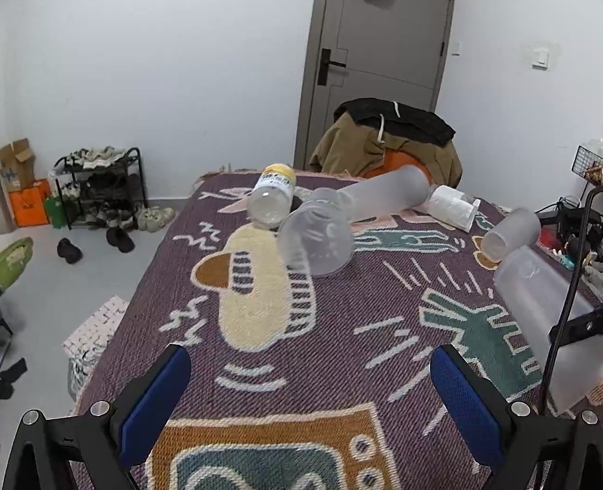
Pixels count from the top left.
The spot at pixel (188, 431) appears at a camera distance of 17.4 cm.
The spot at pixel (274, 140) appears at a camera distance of 171.9 cm.
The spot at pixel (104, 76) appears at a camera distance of 127.8 cm.
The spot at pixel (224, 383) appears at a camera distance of 21.7 cm.
